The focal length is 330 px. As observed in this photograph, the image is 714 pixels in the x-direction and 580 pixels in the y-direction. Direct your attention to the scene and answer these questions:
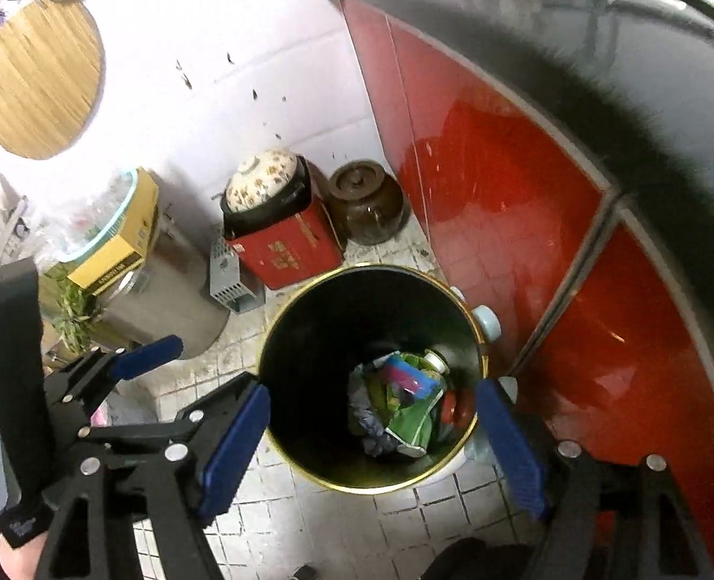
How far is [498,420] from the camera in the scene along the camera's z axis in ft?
0.302

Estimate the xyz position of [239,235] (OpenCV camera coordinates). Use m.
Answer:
(-0.305, -0.142, 0.808)

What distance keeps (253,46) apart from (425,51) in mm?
577

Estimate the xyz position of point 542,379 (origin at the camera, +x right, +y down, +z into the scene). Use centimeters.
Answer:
(20.6, 10.0, 31.7)

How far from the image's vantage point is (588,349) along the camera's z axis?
198mm

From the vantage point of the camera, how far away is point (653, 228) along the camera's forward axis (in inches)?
4.01

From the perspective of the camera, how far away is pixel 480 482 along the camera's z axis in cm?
61.5

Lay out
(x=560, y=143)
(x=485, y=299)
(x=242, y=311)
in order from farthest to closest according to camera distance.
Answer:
(x=242, y=311) > (x=485, y=299) > (x=560, y=143)

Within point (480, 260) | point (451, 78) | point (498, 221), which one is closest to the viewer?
point (451, 78)

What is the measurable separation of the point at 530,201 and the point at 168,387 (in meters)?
1.153

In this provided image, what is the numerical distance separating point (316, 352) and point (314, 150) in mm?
696

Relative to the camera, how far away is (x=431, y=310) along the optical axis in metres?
0.398

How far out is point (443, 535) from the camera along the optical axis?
576mm

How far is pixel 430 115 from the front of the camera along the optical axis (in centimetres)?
36.6

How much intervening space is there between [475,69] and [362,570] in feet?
3.012

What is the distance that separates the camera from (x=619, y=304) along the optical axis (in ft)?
0.480

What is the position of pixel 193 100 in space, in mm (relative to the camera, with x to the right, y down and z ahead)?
(-434, -496, 681)

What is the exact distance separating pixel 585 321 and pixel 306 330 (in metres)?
0.318

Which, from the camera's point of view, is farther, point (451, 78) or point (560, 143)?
point (451, 78)

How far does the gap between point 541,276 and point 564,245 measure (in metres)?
0.059

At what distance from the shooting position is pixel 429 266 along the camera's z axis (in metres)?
0.910

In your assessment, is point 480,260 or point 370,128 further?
point 370,128

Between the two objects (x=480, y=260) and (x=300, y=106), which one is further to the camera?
(x=300, y=106)
